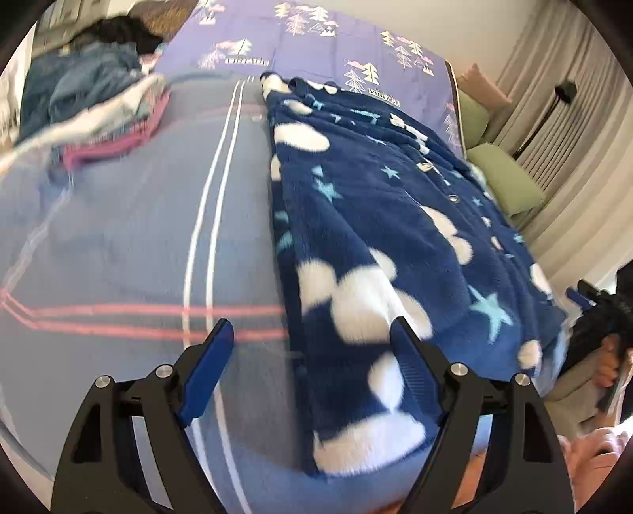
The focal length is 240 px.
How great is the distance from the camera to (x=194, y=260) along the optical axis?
0.14 m

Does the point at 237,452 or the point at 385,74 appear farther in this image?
the point at 385,74

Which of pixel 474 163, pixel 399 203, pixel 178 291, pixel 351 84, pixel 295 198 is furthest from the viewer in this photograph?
pixel 474 163

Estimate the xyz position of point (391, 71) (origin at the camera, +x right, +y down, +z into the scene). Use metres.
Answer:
(0.370, -0.889, 0.869)

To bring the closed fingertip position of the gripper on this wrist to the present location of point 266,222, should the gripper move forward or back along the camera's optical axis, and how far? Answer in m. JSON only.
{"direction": "forward", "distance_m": 0.038}

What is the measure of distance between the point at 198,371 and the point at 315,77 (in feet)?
3.12

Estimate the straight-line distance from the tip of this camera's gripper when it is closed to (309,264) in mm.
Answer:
31

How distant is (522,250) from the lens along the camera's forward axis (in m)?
0.28

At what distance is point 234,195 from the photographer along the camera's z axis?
7.03 inches

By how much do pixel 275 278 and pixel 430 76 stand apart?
4.705ft

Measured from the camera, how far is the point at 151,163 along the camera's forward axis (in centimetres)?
21.0

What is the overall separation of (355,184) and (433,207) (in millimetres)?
94

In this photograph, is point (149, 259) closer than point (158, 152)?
Yes

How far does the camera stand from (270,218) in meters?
0.17

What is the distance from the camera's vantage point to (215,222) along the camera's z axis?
0.16 metres

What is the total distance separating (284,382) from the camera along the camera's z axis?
10.8cm

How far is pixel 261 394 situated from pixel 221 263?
7.8 centimetres

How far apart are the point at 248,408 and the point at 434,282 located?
0.442ft

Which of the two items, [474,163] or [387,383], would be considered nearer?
[387,383]

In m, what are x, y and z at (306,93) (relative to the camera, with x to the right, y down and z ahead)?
(-0.011, -0.233, 0.290)

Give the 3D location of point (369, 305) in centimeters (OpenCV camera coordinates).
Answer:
(2.6, 2.3, 11.2)

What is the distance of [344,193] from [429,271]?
0.280 feet

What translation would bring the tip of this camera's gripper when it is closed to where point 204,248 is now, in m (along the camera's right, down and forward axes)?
(-0.069, -0.041, 0.012)

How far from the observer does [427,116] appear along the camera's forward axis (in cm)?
91.7

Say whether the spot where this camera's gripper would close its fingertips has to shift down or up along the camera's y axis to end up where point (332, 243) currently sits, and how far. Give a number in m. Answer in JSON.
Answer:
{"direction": "up", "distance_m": 0.043}

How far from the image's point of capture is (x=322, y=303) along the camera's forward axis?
0.12 metres

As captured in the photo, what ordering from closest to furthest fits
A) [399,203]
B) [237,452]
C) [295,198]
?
[237,452] < [295,198] < [399,203]
